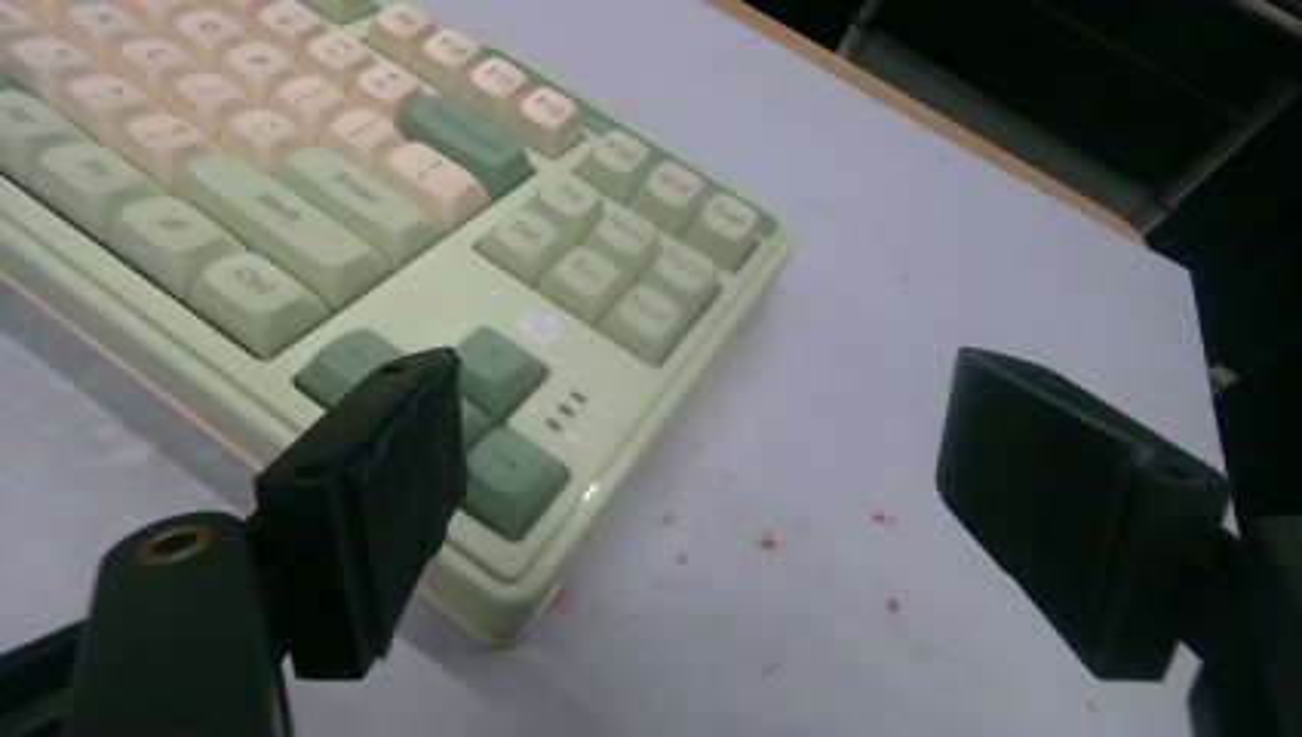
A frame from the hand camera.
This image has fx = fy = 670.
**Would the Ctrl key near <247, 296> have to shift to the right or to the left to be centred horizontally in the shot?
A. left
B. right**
B.

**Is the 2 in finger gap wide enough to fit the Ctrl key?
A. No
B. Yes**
B.

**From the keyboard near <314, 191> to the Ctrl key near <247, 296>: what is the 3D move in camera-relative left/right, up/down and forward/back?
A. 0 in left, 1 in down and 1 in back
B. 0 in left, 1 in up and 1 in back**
A.

